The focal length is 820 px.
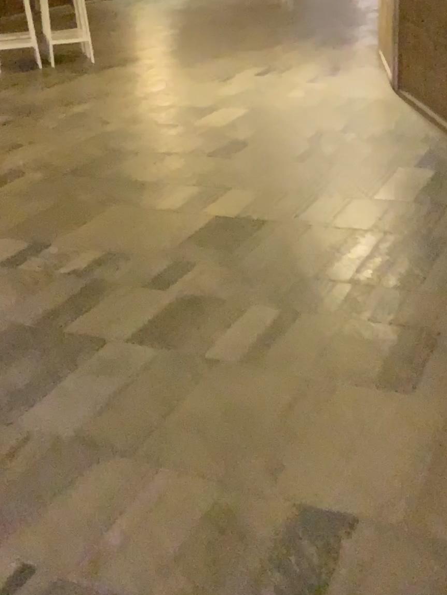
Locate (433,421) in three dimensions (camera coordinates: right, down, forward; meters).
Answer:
(0.63, 0.37, 2.50)

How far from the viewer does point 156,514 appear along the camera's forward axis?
217 cm

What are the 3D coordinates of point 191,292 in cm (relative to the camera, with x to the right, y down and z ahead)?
(-13, -2, 342)

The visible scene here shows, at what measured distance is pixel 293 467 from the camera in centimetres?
232

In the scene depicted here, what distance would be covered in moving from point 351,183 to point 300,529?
2798 millimetres

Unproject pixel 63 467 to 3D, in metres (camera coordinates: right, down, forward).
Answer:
(-0.46, 0.49, 2.37)

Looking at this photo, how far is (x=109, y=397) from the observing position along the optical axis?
2.71 meters

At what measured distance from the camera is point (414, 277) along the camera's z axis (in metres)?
3.45

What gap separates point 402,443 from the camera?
94.4 inches

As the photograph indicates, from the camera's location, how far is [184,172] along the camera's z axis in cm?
491

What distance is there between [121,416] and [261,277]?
1141 mm

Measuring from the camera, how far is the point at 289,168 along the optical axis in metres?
4.86

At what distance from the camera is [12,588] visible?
1951 millimetres

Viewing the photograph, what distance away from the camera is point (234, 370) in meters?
2.83

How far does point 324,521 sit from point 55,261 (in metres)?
2.12
